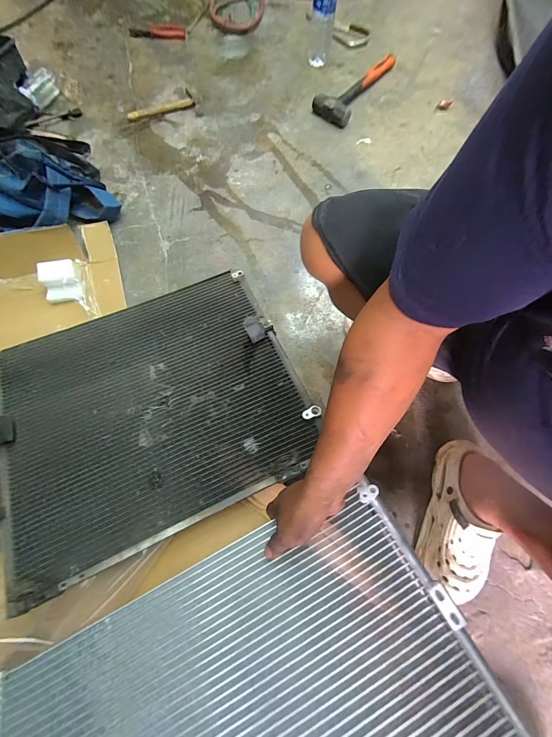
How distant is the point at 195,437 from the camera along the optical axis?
607 millimetres

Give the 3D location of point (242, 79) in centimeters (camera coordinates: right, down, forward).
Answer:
(-11.4, -98.2, 101.3)

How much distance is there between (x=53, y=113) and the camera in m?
0.962

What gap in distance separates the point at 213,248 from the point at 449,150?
0.798 m

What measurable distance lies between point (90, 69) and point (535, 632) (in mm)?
1952

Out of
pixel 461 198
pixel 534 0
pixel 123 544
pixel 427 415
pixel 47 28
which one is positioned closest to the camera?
pixel 461 198

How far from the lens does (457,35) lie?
3.710 ft

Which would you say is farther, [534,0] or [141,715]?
[534,0]

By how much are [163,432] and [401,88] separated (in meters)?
1.332

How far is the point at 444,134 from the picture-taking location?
95.9 centimetres

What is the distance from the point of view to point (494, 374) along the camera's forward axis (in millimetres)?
320

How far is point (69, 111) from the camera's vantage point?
94.8 centimetres

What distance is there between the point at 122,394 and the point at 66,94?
1.084m

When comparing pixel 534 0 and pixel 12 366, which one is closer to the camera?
pixel 12 366

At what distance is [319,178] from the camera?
0.905 meters

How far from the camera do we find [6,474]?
22.87 inches

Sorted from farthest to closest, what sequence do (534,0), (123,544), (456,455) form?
(534,0)
(456,455)
(123,544)

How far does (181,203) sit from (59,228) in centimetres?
32.3

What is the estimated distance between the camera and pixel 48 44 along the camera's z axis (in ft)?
3.667

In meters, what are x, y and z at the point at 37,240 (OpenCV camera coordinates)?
(-0.579, -0.312, 0.725)

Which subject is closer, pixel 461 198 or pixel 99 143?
pixel 461 198

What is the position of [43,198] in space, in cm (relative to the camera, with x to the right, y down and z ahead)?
(-61.1, -44.7, 78.2)

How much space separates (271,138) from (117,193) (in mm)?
505
